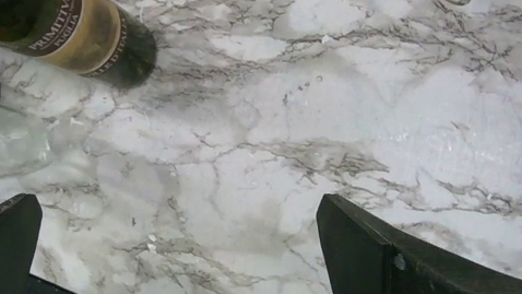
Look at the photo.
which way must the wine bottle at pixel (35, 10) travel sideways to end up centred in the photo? Right.
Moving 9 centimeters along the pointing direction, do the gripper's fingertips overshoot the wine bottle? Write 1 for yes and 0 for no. 0
